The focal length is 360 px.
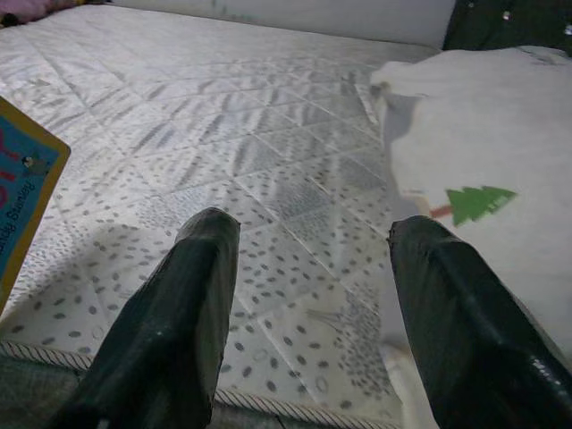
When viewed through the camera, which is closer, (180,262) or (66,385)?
(180,262)

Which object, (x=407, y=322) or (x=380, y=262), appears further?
(x=380, y=262)

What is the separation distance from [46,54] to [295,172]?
70.9cm

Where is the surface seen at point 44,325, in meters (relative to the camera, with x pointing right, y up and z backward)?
(-0.186, -0.090, -0.281)

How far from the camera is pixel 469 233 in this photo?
10.50 inches

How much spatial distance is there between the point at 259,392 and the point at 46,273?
0.713ft

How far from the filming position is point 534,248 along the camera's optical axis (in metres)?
0.239

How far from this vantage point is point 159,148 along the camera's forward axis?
52.5 centimetres

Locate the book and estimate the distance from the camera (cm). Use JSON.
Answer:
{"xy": [21, 188], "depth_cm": 29.2}

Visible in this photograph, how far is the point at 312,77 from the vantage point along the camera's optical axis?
88.9cm

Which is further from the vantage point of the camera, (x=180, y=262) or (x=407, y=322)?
(x=407, y=322)

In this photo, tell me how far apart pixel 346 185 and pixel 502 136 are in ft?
0.708

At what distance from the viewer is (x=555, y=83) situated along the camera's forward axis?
369mm

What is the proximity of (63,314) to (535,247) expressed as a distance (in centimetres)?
35.2

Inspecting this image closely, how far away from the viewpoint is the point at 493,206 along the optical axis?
270mm

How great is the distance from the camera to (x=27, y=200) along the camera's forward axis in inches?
11.67

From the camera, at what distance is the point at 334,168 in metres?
0.539

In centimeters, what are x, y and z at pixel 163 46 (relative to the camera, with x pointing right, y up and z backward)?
(-33.0, 44.0, -98.4)
